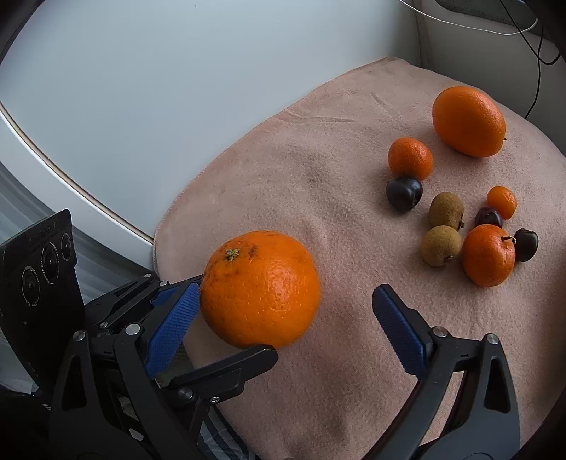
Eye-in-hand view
**Question:** Let me know the depth of the point at 316,262. No need to be exact.
**Answer:** 6 in.

**Question:** Let me know the depth of the point at 178,169. No need to be exact.
**Answer:** 9 in.

**Question:** Let me know the depth of the point at 203,59. No need to be exact.
**Answer:** 6 in.

**Question:** Let me know the depth of the point at 342,360. No need to be exact.
**Answer:** 4 in.

**Question:** Let me know the depth of the point at 274,70. No need to be exact.
**Answer:** 8 in.

**Question:** Let me know the depth of the point at 312,375. No need to be exact.
**Answer:** 4 in.

**Question:** Estimate how far the point at 178,169 lies from the point at 316,262 in the physical scene. No need to be exact.
**Answer:** 7 in.

